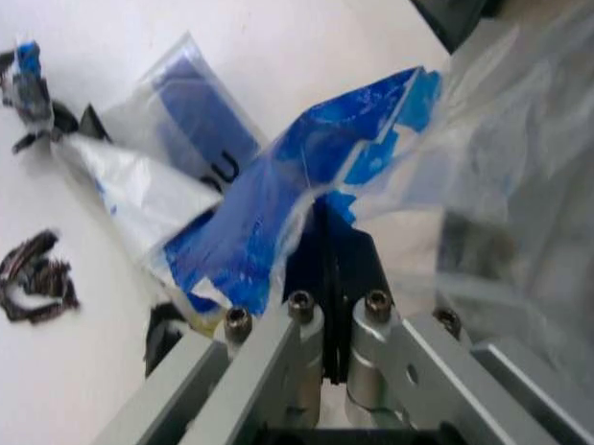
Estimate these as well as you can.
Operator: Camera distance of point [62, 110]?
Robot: About 12.0 inches.
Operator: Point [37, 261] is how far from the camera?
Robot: About 11.5 inches.
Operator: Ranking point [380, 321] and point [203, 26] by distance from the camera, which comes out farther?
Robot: Point [203, 26].
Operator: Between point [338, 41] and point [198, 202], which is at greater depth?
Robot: Point [338, 41].
